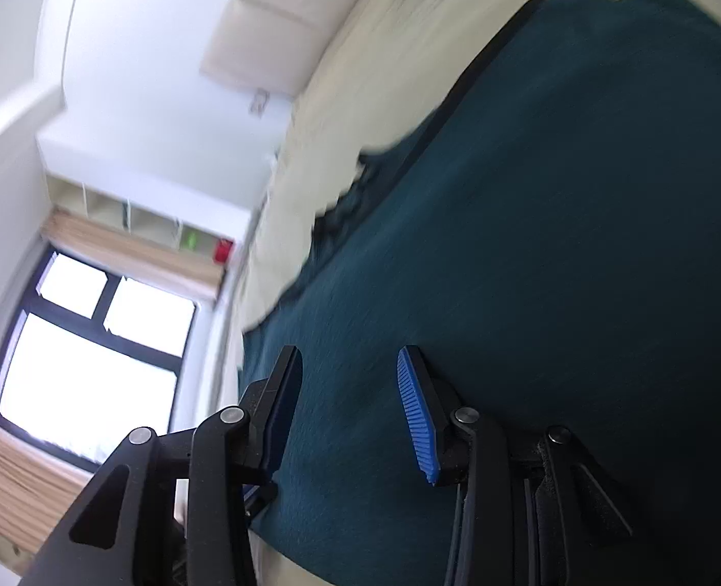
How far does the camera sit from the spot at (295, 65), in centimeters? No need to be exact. 117 cm
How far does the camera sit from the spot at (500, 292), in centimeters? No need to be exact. 10 cm
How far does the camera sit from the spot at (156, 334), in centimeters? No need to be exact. 214 cm
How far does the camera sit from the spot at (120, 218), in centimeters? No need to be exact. 195 cm
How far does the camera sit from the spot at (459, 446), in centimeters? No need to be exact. 7 cm
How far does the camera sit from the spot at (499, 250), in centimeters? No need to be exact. 10 cm
